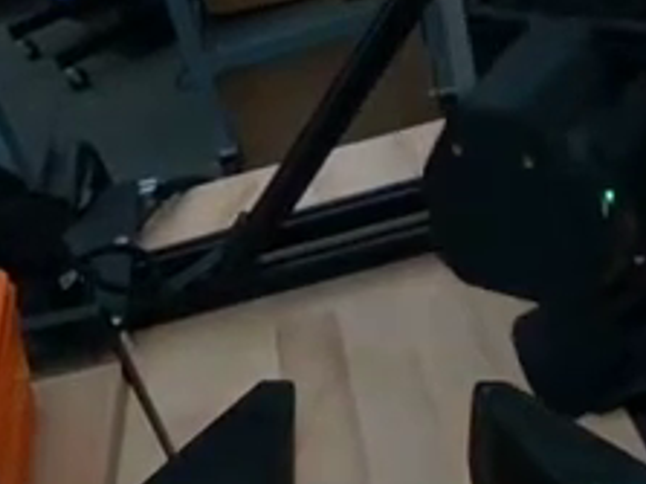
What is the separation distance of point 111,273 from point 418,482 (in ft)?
0.983

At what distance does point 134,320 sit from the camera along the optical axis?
2.307ft

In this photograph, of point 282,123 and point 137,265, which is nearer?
point 137,265

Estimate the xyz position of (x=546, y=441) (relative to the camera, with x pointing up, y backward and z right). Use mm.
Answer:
(-19, -88, 21)

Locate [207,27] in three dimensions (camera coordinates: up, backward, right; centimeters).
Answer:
(51.9, -229.3, -28.3)

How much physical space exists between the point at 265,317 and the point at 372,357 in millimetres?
99

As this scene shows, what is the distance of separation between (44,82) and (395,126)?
159.4 centimetres

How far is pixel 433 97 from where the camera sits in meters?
2.349

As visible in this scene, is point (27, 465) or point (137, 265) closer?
point (27, 465)

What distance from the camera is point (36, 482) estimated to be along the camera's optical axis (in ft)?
1.289

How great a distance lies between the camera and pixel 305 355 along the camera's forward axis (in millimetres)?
646

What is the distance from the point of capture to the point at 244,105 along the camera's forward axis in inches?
91.42

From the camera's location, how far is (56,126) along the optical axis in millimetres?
3058

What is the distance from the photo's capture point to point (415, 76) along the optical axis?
7.583ft

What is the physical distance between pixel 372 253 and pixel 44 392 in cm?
31.8

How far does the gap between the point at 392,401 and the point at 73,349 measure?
0.234 meters

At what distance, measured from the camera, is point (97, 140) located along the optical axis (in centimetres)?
290.5

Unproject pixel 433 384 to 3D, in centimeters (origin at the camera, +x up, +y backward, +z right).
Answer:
(-9.1, -59.8, 7.0)

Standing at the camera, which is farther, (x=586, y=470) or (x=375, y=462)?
(x=375, y=462)

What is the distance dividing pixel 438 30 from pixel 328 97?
167.2 centimetres

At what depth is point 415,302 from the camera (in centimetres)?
66.7

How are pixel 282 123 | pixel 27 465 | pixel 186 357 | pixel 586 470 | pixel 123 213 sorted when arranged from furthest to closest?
pixel 282 123
pixel 123 213
pixel 186 357
pixel 27 465
pixel 586 470

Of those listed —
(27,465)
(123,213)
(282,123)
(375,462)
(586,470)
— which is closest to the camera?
(586,470)
